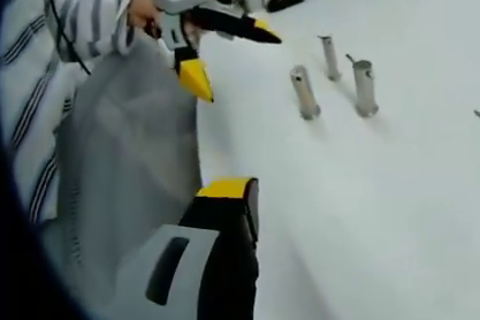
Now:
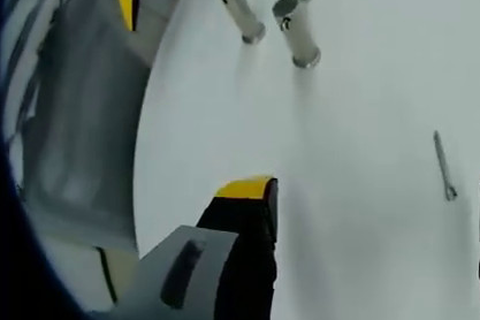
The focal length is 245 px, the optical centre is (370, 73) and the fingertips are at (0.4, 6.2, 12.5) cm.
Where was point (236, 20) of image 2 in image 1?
[301, 98]
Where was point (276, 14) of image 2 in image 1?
[358, 71]
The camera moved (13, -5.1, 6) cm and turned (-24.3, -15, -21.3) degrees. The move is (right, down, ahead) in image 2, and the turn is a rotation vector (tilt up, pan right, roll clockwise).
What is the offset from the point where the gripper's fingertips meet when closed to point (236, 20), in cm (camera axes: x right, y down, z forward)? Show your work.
Match in image 1: (301, 98)
Lens distortion: too large to triangulate
Depth ≈ 19.3 cm
Right of the camera ≈ -12.1 cm
Down from the camera ≈ -4.8 cm
Offset = (right, down, depth) − fingertips = (-12.1, -4.8, 19.3) − (0.4, 6.2, 12.5) = (-12.5, -11.0, 6.8) cm
Would the fingertips close on that exact spot? no
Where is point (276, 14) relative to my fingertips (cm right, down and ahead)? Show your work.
Match in image 1: (358, 71)
Lens distortion: small
With the camera's turn undone = (358, 71) rotated by (24.3, 15, 21.3) degrees = (448, -31)
Disparity in x = 448 − 276 = 172 px
Pixels from centre = 448 − 370 = 78 px
Depth = (focal length × move right − pixels from centre × move ahead) ÷ disparity = (245 × 13 − 78 × 6) ÷ 172 = (3185 − 468) ÷ 172 = 2717 ÷ 172 = 15.8 cm
Right of the camera ≈ -6.5 cm
Down from the camera ≈ -4.1 cm
Offset = (right, down, depth) − fingertips = (-6.5, -4.1, 15.8) − (0.4, 6.2, 12.5) = (-6.9, -10.3, 3.3) cm
Would the fingertips close on that exact spot? no
